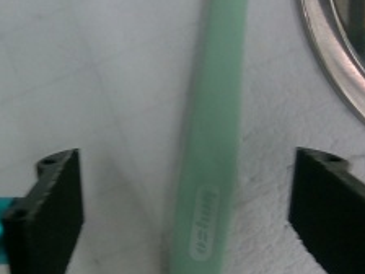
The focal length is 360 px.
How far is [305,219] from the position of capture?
0.088 metres

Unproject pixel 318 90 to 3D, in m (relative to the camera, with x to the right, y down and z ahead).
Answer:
(0.044, -0.015, 0.120)

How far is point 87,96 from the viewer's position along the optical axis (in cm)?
11.3

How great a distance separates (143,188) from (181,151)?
0.017 metres

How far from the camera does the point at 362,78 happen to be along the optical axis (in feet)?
0.385

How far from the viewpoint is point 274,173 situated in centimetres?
12.0

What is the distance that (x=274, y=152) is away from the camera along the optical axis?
11.9cm

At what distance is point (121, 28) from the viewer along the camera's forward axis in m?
0.113

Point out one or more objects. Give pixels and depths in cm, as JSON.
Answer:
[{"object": "spatula", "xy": [207, 152], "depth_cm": 11.6}]

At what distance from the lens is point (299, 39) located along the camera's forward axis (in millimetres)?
119

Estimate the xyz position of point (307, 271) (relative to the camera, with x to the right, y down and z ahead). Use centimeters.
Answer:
(4.2, 4.6, 12.2)

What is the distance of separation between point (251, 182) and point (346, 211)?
4.7cm

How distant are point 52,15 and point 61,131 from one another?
37mm

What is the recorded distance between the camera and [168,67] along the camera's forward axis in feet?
0.378

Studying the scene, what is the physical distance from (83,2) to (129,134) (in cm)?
4.4
